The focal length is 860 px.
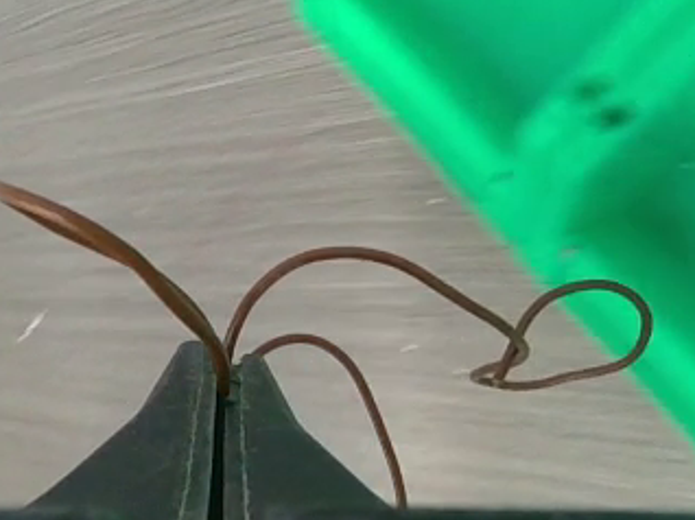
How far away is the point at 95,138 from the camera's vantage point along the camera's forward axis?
42.7cm

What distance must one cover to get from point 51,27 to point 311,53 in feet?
0.561

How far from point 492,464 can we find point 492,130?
0.410 feet

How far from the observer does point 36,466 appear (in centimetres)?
46.4

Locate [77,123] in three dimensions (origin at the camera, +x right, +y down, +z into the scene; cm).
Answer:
(-14.1, -7.1, 43.3)

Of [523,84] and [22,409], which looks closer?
[523,84]

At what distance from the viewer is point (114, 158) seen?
419 millimetres

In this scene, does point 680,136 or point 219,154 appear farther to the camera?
point 219,154

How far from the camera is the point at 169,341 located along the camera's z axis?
40.5 cm

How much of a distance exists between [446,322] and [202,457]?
0.786 ft

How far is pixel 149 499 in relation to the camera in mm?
81

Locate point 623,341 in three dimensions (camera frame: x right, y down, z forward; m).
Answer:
(0.078, 0.023, 0.254)

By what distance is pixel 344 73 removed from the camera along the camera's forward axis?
34.6cm

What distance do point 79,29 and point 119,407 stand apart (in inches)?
7.71

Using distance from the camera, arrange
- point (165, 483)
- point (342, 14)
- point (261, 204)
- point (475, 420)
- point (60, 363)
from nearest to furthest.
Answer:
point (165, 483), point (342, 14), point (475, 420), point (261, 204), point (60, 363)

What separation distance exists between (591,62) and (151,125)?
9.52 inches

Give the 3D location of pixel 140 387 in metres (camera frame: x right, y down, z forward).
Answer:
(-0.103, 0.064, 0.416)

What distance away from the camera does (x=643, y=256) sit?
0.875 ft

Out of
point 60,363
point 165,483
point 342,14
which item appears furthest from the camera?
point 60,363

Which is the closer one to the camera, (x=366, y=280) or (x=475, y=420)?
(x=475, y=420)

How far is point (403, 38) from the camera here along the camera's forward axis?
28.7 cm

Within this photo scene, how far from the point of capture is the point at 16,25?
1.498ft

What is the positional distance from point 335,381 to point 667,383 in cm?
14.3
